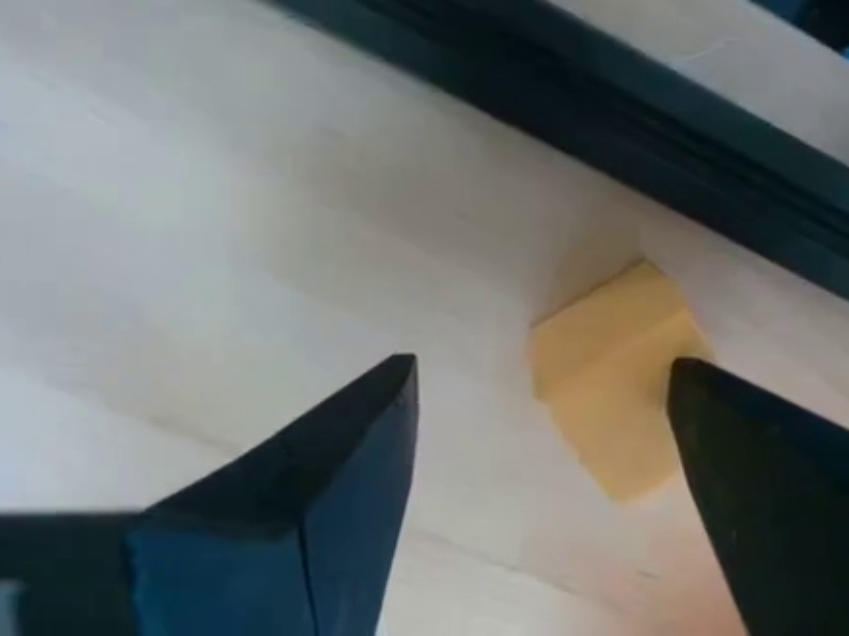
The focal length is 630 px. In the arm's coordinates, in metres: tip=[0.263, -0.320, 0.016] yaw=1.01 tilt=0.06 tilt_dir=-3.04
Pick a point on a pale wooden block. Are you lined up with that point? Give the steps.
Pale wooden block: at (617, 400)
Going straight down, the gripper lands at: (552, 393)
Gap right in the picture: about 0.011 m
Gap up in the picture: about 0.000 m
Picture right, in the arm's axes = (cos(yaw), sin(yaw)) = (cos(1.01), sin(1.01)) = (0.532, 0.847)
Picture up, in the arm's axes = (-sin(yaw), cos(yaw)) = (-0.847, 0.532)
Move = gap right * picture right + gap up * picture up = 0.011 * (0.532, 0.847) + 0.000 * (-0.847, 0.532) = (0.006, 0.009) m
Target = tip + move = (0.263, -0.320) + (0.006, 0.009) = (0.269, -0.311) m
Length of the move = sqrt(0.006^2 + 0.009^2) = 0.011 m
Lined up (within 0.02 m)? 0.011 < 0.02, so yes
